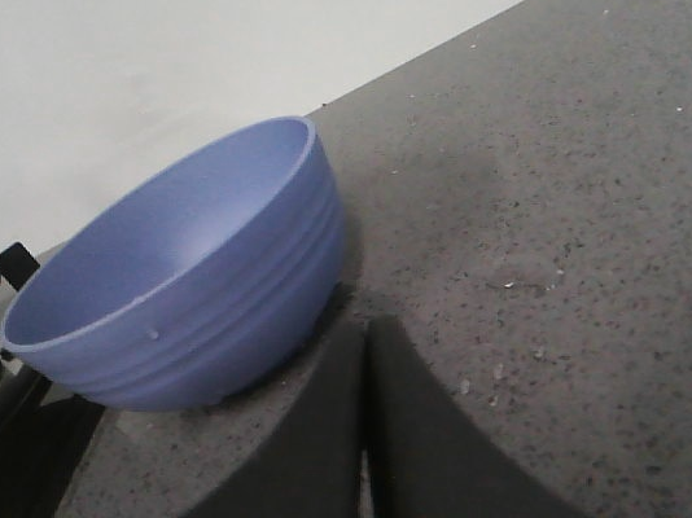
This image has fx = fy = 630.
Edge to edge, how wide is the periwinkle ribbed bowl @ x=176, y=277, in centimeters? Return JSON. -> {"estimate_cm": 12.1}
